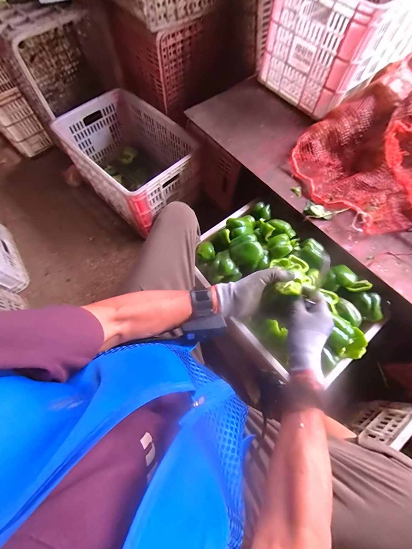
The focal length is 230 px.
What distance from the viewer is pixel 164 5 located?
706mm

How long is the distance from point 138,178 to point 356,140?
912 mm

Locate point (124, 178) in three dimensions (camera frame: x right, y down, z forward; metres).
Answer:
(-0.396, -0.463, 1.135)

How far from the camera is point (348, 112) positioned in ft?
2.315

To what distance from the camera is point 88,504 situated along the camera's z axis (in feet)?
0.457

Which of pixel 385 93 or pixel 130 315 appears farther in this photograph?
pixel 385 93

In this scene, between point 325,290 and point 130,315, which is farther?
point 325,290

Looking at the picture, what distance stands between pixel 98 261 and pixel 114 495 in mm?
951

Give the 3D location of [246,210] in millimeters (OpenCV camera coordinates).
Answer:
(130, -206, 755)

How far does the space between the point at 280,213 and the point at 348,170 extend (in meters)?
0.312

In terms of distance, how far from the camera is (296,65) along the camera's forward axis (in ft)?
2.546

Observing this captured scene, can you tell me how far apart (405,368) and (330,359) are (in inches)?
13.49

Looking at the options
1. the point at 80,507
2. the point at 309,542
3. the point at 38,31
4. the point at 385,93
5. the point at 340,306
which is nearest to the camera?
the point at 80,507

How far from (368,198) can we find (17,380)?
80.2 centimetres

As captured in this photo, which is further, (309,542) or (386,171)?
(386,171)

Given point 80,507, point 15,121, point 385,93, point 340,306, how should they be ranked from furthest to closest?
point 15,121 > point 385,93 > point 340,306 > point 80,507

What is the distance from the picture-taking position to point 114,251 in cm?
102.5

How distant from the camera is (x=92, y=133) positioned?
100.9 cm

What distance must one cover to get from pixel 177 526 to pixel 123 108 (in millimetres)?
1259

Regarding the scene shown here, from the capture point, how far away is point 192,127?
841 mm

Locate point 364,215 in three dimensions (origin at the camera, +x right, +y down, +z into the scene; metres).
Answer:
(0.414, -0.155, 0.614)

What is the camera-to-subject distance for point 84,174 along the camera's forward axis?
1066mm

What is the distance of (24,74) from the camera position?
0.797m
